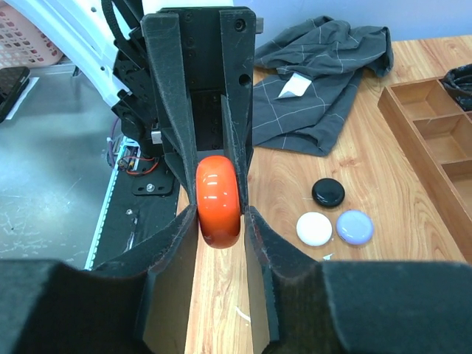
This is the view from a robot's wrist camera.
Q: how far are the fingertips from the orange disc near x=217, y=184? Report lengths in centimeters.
It's 2.1 cm.
